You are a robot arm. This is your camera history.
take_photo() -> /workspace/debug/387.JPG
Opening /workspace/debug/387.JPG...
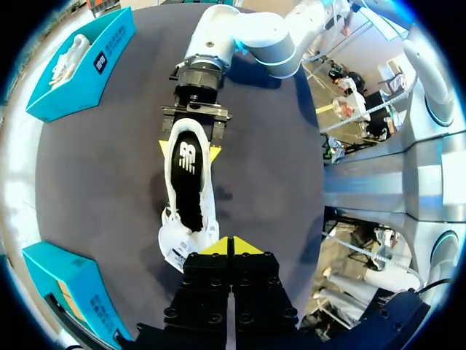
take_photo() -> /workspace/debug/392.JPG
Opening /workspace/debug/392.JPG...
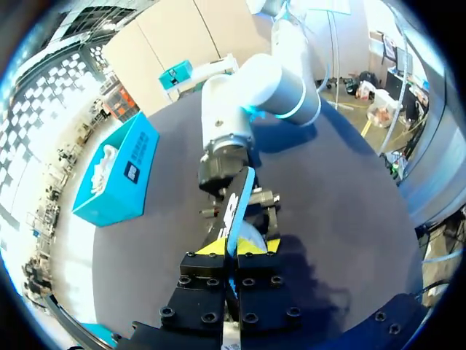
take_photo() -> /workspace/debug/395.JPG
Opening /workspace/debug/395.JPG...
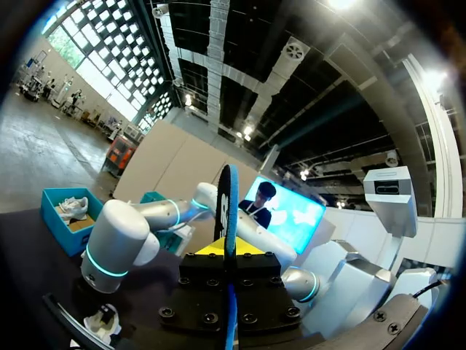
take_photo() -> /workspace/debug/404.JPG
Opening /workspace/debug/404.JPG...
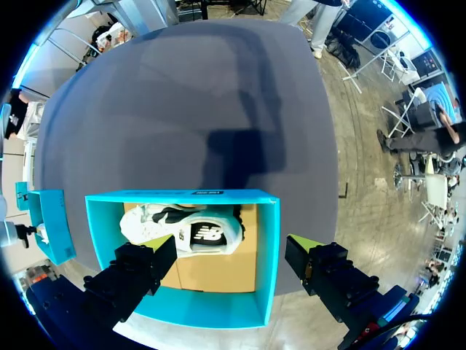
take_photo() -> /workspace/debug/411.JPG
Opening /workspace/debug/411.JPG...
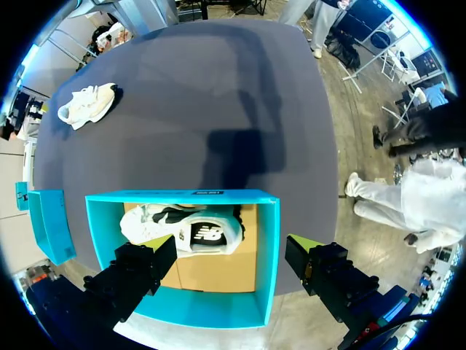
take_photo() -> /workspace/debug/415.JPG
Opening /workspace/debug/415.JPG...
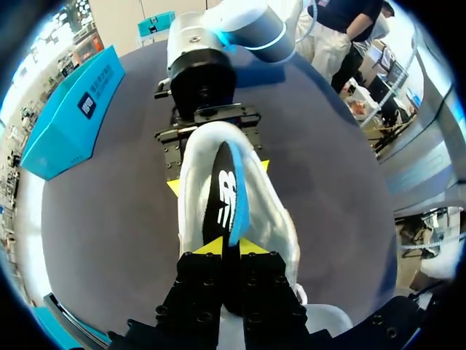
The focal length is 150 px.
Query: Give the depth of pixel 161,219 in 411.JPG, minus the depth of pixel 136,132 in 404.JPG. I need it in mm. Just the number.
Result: -76
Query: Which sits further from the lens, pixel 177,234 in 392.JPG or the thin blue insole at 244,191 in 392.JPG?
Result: pixel 177,234 in 392.JPG
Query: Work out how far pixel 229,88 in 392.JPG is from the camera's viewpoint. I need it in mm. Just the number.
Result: 271
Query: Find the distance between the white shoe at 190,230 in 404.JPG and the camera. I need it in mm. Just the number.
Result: 252
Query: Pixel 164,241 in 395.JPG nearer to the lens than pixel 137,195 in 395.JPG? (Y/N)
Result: Y
